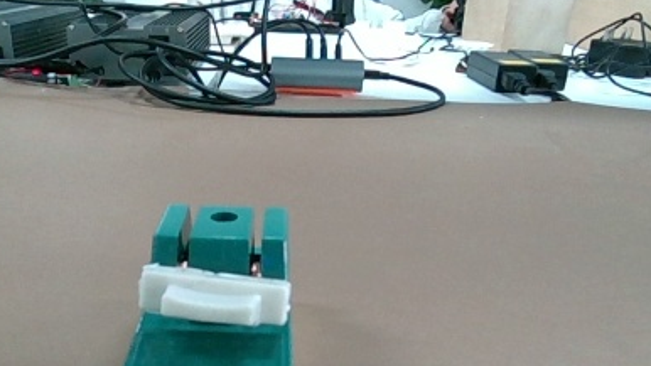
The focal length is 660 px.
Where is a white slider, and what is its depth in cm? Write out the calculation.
Location: (191, 294)
Edge pixels: (139, 287), (289, 306)
Apparent size = sqrt((289 - 139)^2 + (306 - 287)^2) = 151 px
True size ≈ 3.9 cm
Depth = focal length * true size / apparent size = 660 * 3.9 / 151 = 17.0 cm
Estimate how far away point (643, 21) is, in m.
0.86
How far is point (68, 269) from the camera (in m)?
0.28
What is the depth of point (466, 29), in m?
1.12
